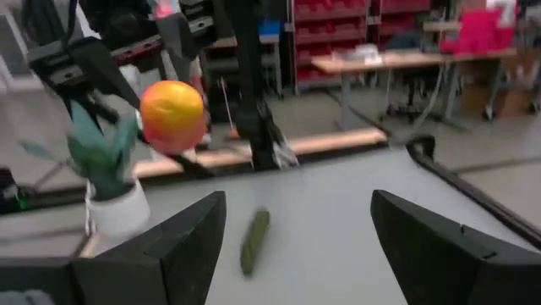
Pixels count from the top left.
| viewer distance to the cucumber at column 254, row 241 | 17.2 in. |
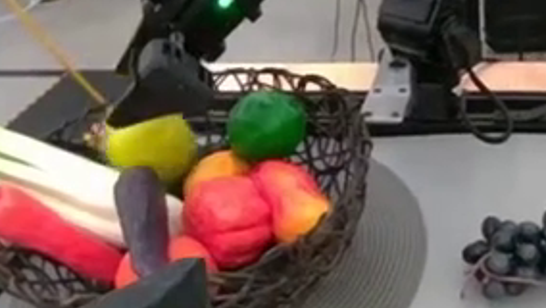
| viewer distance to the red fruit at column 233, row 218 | 19.6 in. |
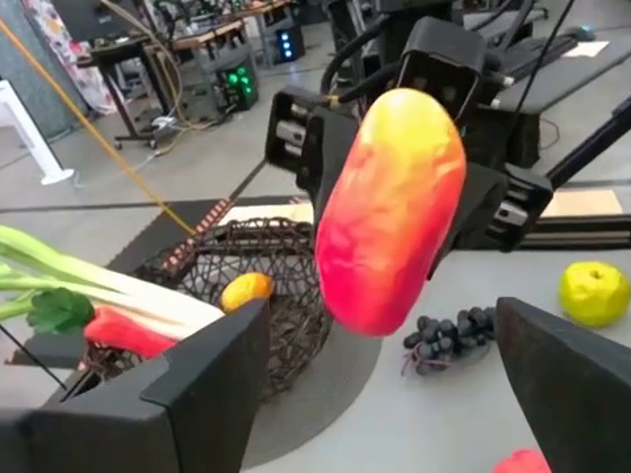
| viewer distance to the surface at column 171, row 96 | 197.8 in. |
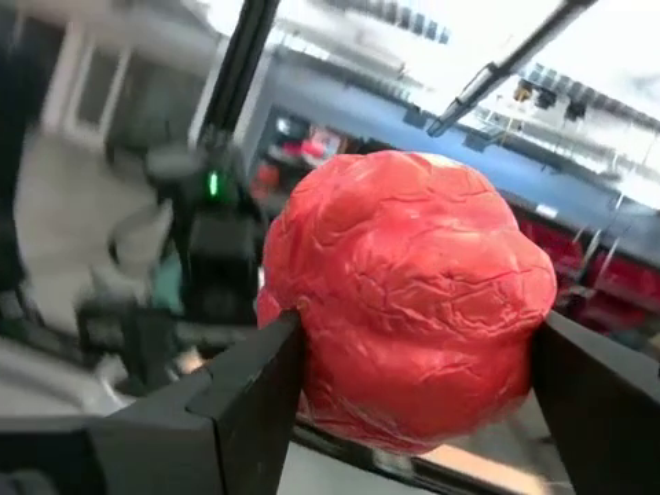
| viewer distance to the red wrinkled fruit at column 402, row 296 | 3.6 in. |
